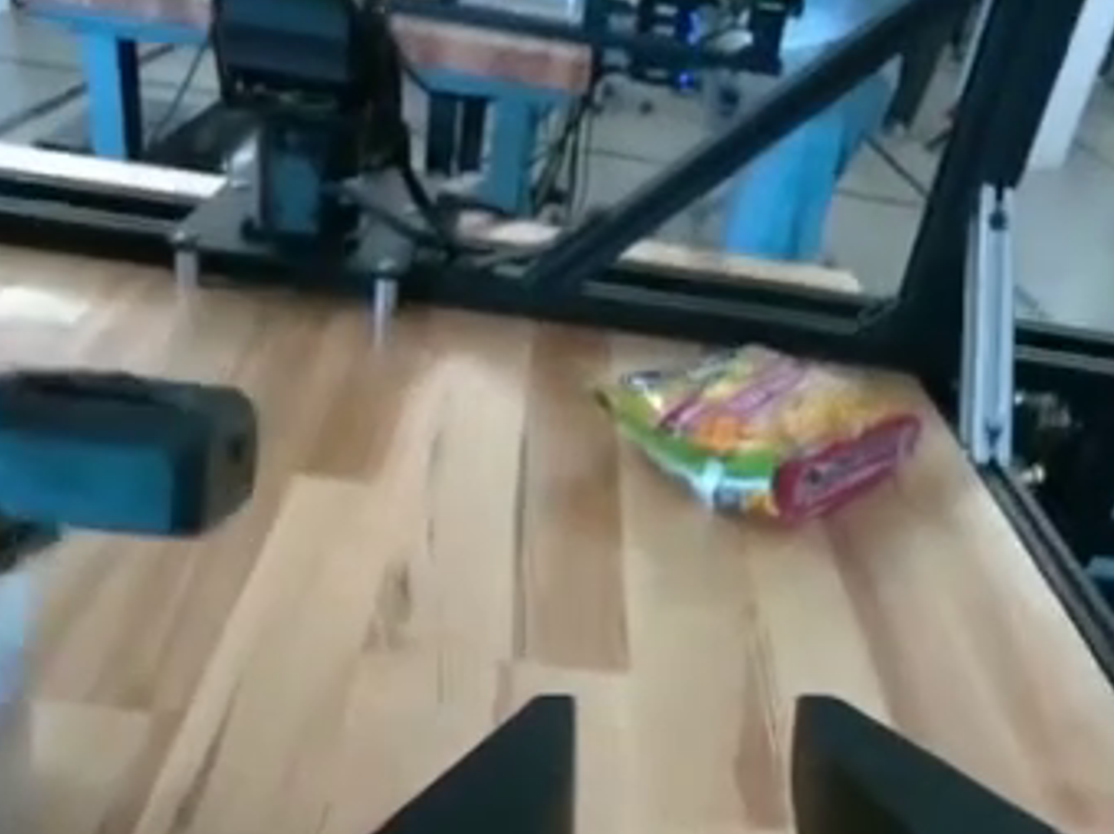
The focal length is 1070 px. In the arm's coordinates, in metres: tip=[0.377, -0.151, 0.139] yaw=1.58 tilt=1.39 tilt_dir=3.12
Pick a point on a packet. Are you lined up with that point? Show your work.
Packet: at (767, 428)
Spot straight below the gripper: below the image
Gap right in the image ≈ 0.076 m
Gap up in the image ≈ 0.334 m
Image right, in the arm's axes = (cos(yaw), sin(yaw)) = (cos(1.58), sin(1.58)) = (-0.009, 1.000)
Image up, in the arm's axes = (-sin(yaw), cos(yaw)) = (-1.000, -0.009)
Move = gap right × image right + gap up × image up = 0.076 × (-0.009, 1.000) + 0.334 × (-1.000, -0.009) = (-0.335, 0.073) m
Target = tip + move = (0.377, -0.151) + (-0.335, 0.073) = (0.042, -0.078) m
Length of the move = √((-0.335)² + 0.073²) = 0.343 m
Lined up (within 0.02 m)? 0.343 ≥ 0.02, so no
